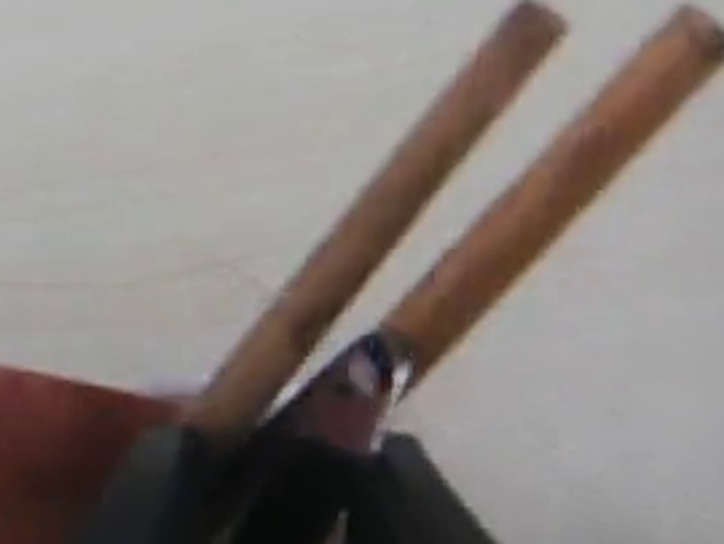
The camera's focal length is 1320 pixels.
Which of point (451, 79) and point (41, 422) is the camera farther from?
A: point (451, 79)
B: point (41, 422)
A

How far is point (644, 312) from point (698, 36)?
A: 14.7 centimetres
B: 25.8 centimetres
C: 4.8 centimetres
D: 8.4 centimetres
C

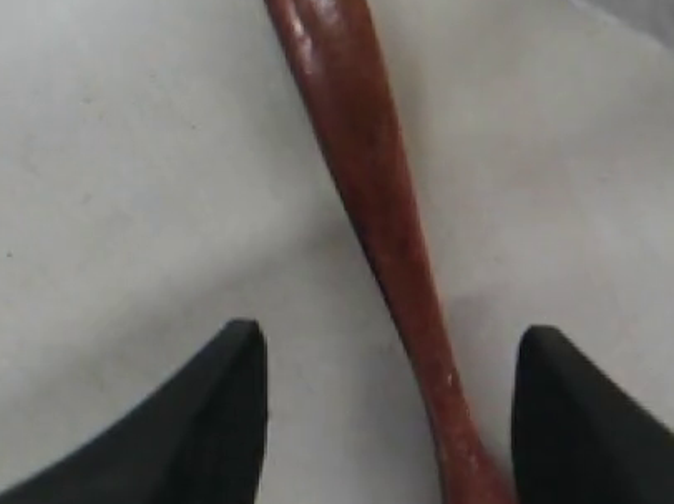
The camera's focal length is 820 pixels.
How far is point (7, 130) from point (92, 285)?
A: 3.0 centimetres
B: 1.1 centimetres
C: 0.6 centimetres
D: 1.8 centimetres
A

